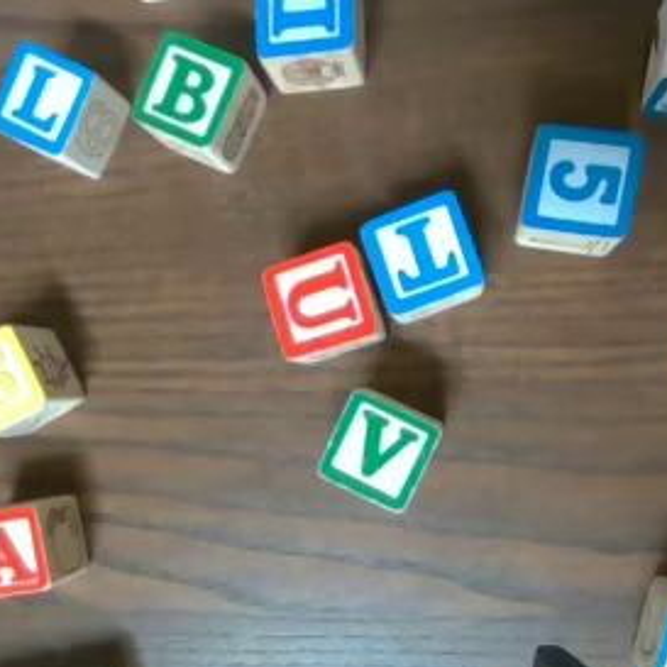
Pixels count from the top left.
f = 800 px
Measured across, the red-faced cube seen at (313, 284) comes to 3.1 cm.
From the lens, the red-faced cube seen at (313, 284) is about 24.4 cm away.
